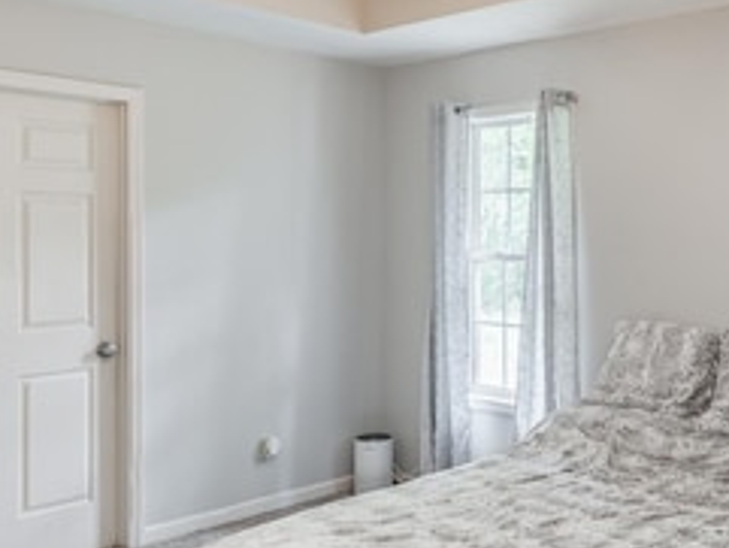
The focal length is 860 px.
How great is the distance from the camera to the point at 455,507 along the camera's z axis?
9.07 ft

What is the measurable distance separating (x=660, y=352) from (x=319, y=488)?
2206mm

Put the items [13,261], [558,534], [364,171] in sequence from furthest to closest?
[364,171] → [13,261] → [558,534]

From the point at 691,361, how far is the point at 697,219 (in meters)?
0.62

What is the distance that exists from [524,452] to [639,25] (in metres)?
1.93

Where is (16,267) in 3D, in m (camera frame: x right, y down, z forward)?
(-1.37, -0.02, 4.07)

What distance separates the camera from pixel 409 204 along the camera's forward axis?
16.1 ft

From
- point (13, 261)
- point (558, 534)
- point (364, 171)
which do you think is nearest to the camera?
point (558, 534)

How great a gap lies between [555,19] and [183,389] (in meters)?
2.45

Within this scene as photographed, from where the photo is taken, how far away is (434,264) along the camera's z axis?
4584mm

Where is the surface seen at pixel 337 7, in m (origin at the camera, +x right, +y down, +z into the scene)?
(-0.09, -1.24, 4.19)

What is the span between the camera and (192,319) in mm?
4455

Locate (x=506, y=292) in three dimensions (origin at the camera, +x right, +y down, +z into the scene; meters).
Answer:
(0.76, 0.09, 4.48)

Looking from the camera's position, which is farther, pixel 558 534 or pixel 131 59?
pixel 131 59

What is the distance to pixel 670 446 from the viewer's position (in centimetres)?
306

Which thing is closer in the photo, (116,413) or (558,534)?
(558,534)

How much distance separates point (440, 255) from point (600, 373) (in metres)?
1.15

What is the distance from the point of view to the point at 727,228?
3.34 meters

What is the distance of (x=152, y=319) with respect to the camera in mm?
4338

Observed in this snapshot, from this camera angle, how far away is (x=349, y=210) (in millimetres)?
4964

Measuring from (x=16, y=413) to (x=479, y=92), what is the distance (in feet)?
8.33

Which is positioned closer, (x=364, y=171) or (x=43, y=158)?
(x=43, y=158)

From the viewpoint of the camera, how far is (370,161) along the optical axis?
5.02 metres
